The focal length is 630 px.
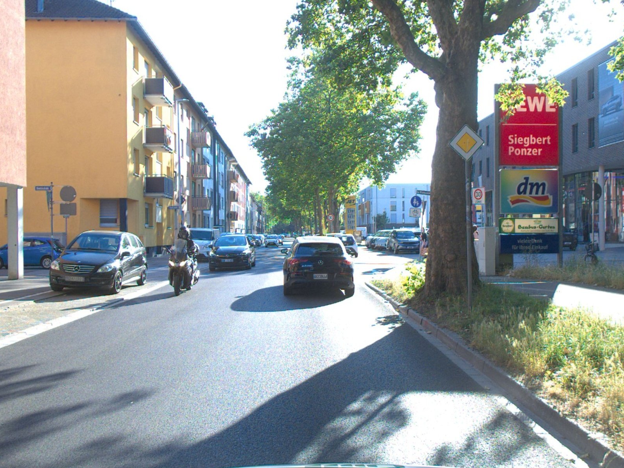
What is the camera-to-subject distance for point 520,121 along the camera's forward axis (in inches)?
822

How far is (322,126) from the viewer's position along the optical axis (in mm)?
55220

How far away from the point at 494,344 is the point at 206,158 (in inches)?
2387

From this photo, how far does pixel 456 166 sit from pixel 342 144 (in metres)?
39.6

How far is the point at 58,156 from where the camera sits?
111ft

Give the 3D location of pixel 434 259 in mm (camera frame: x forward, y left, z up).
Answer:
(12247, -2395, -468)

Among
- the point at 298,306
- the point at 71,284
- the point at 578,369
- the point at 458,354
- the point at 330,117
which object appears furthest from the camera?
the point at 330,117

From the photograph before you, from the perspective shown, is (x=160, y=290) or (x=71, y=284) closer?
(x=71, y=284)

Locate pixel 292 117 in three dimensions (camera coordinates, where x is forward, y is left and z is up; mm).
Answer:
(49842, 1556, 8792)

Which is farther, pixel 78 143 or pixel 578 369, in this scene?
pixel 78 143

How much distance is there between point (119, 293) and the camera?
17213 mm

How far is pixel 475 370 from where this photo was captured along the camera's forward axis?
24.0 ft

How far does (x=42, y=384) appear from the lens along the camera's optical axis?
22.0 feet

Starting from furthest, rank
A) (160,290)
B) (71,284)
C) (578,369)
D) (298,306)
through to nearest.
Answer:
(160,290) → (71,284) → (298,306) → (578,369)

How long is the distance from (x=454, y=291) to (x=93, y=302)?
8450 mm

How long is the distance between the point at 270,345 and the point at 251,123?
46.1 meters

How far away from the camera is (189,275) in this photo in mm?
17168

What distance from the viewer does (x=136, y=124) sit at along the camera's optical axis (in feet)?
118

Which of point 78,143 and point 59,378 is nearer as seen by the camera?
point 59,378

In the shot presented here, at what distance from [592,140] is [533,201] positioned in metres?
26.3

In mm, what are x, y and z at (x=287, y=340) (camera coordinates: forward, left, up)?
(9044, 354, -1457)

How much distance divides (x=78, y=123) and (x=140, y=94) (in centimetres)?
447

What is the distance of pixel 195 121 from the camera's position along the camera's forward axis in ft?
195
